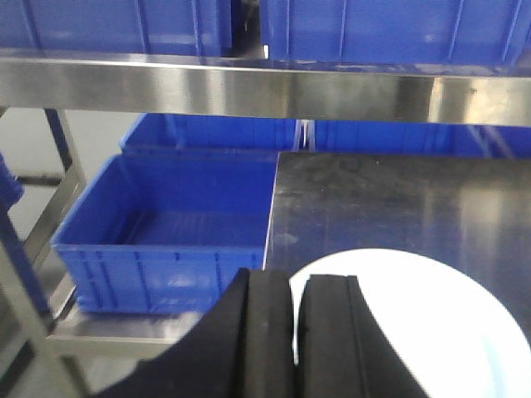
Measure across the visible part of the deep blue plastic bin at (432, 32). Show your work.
Real span ~ 30.1 cm
Edge pixels: (262, 32), (527, 32)
Apparent span = 527 - 262 = 265 px
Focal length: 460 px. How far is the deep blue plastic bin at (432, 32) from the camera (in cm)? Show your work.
Depth = focal length * real span / apparent span = 460 * 30.1 / 265 = 52.2 cm
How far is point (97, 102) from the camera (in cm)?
55.1
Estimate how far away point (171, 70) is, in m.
0.523
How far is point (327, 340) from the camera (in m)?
0.088
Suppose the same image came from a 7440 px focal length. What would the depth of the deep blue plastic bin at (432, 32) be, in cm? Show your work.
Depth = focal length * real span / apparent span = 7440 * 30.1 / 265 = 845.1 cm
